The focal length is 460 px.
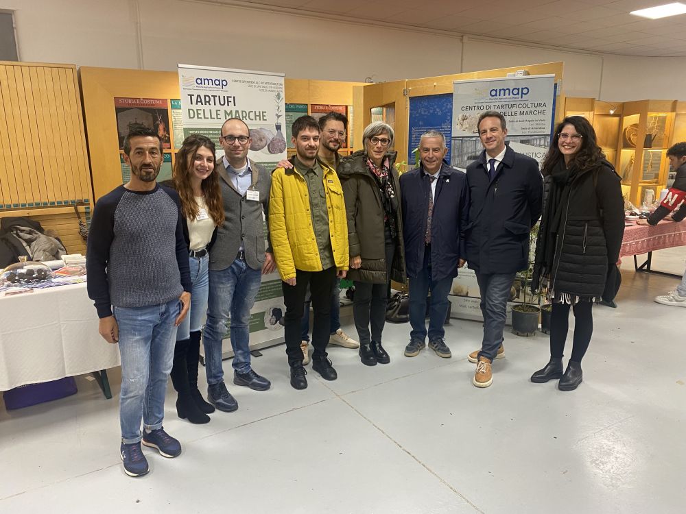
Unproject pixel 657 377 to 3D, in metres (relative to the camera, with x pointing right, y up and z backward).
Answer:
(2.24, -0.86, -3.28)

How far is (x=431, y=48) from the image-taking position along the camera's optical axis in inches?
293

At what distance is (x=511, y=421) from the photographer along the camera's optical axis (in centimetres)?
273

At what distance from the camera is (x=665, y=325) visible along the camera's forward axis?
4254 mm

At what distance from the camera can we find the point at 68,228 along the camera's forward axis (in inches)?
188

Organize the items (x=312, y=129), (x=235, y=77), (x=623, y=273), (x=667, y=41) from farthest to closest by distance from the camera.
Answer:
(x=667, y=41)
(x=623, y=273)
(x=235, y=77)
(x=312, y=129)

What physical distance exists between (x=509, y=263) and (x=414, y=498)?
5.23ft

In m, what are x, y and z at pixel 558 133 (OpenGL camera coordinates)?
(1.33, 0.77, -2.85)

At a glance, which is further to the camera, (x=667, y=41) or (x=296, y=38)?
(x=667, y=41)

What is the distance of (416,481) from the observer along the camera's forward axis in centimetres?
222

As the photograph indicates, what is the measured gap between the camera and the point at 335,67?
6625 millimetres

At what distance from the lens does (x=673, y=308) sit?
4773 mm

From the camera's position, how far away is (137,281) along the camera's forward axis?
6.57 feet

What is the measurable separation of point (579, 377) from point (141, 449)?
9.04 feet

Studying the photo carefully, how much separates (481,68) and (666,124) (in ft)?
12.2

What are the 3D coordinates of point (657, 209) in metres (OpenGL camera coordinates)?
(3.40, 0.52, -4.97)

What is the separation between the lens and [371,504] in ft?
6.80

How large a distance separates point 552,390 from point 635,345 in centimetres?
127

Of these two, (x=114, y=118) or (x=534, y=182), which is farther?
(x=114, y=118)

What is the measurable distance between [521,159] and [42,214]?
14.5ft

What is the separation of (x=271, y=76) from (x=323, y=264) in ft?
5.10

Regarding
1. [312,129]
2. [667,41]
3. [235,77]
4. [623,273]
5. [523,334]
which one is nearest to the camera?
[312,129]

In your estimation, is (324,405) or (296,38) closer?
(324,405)
